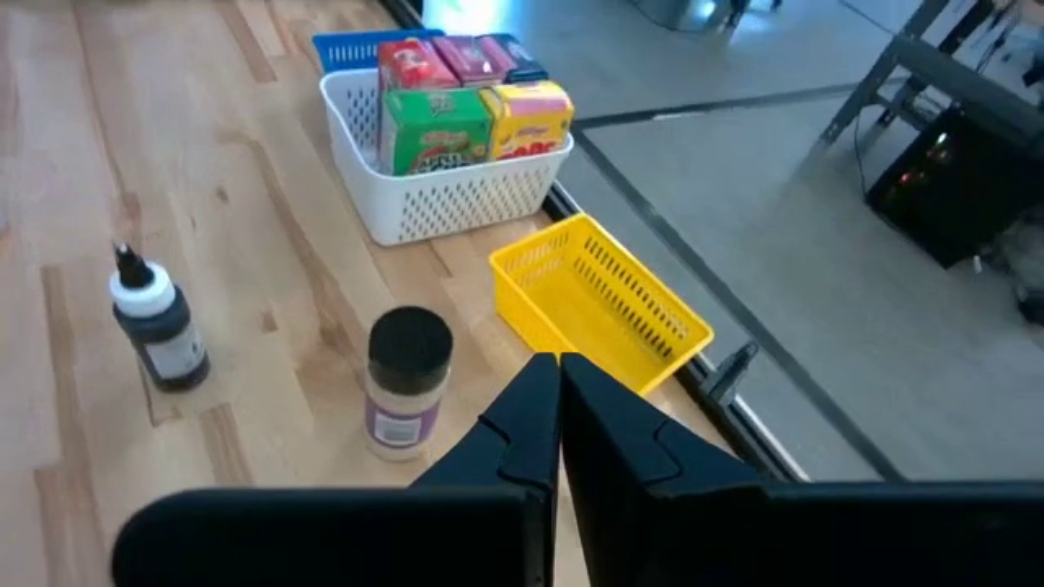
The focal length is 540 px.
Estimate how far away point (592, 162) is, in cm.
209.7
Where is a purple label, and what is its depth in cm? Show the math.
Position in the image: (400, 431)
Edges: (366, 421), (433, 426)
Size in pixels = √((433 - 366)² + (426 - 421)²) = 67 px
Actual size ≈ 4.0 cm
Depth = focal length × actual size / size in pixels = 540 × 4.0 / 67 = 32.2 cm
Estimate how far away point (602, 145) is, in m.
2.192
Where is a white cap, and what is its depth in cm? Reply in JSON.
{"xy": [142, 302], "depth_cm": 27.7}
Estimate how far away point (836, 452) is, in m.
1.471
